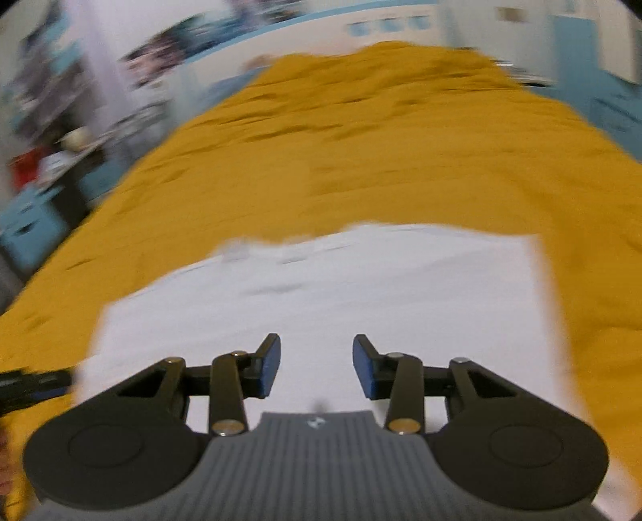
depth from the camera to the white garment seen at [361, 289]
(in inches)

Approximately 11.0 in

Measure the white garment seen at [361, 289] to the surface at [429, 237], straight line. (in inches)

Approximately 3.7 in

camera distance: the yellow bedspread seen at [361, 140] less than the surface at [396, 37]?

Yes

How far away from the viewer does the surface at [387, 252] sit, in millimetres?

Approximately 304 mm

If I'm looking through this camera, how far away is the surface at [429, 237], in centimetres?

Approximately 30.0 cm

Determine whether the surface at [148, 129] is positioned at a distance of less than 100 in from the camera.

Yes

